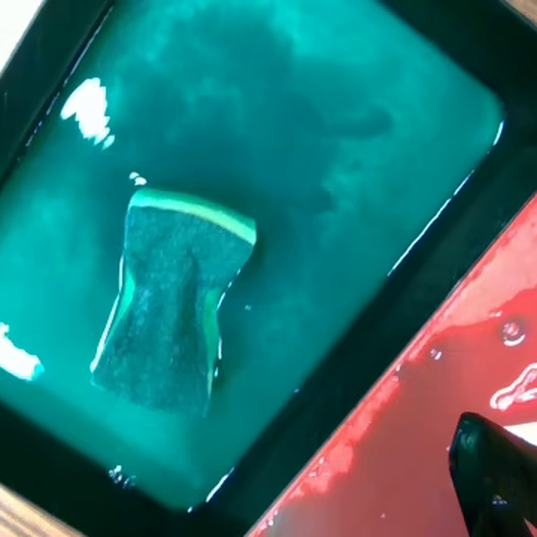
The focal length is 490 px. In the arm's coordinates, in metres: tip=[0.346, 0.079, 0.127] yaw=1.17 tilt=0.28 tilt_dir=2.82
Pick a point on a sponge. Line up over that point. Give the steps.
Sponge: pixel (188, 237)
Spot straight below the gripper: (215, 297)
Gap right in the picture ≈ -0.012 m
Gap up in the picture ≈ 0.028 m
Picture right, in the arm's axes = (cos(yaw), sin(yaw)) = (cos(1.17), sin(1.17)) = (0.390, 0.921)
Picture up, in the arm's axes = (-sin(yaw), cos(yaw)) = (-0.921, 0.390)
Move = gap right * picture right + gap up * picture up = -0.012 * (0.390, 0.921) + 0.028 * (-0.921, 0.390) = (-0.030, 0.000) m
Target = tip + move = (0.346, 0.079) + (-0.030, 0.000) = (0.316, 0.079) m
Distance to move = sqrt((-0.030)^2 + 0.000^2) = 0.030 m
Lined up before moving (within 0.02 m)? 0.030 >= 0.02, so no
